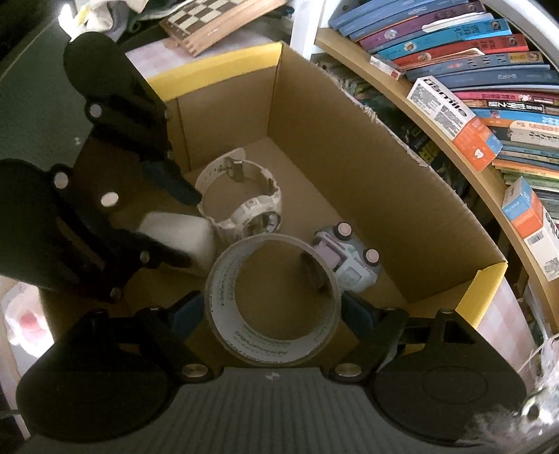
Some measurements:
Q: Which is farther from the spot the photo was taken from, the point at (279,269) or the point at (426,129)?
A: Comparing the point at (279,269) with the point at (426,129), the object at greater depth is the point at (426,129).
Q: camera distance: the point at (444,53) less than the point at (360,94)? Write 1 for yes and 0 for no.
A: 1
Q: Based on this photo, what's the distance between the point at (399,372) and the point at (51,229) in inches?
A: The distance separating the point at (399,372) and the point at (51,229) is roughly 4.9 inches.
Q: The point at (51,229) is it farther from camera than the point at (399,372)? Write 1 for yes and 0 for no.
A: 1
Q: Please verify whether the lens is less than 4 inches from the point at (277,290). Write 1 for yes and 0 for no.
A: 0
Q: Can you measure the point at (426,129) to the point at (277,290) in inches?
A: The actual distance between the point at (426,129) and the point at (277,290) is close to 11.1 inches.
